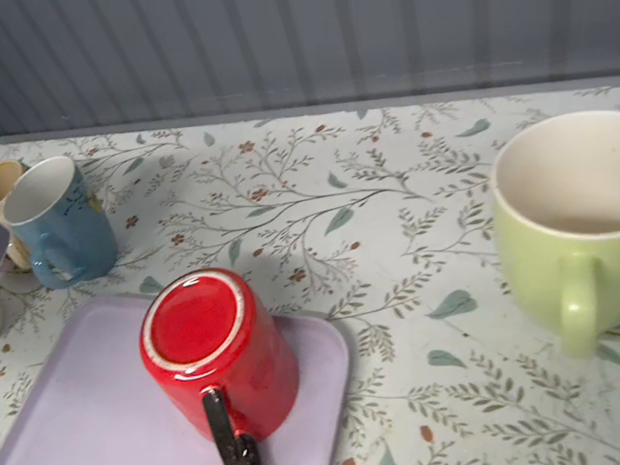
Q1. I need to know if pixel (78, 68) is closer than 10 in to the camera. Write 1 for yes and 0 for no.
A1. 0

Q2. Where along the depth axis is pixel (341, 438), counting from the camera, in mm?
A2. 338 mm from the camera.

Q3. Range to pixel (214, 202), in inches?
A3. About 20.3 in.

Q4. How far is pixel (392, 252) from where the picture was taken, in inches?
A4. I'd say 16.5 in.

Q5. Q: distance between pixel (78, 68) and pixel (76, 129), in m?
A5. That's roughly 0.127 m.

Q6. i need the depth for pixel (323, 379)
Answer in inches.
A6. It's 14.3 in away.

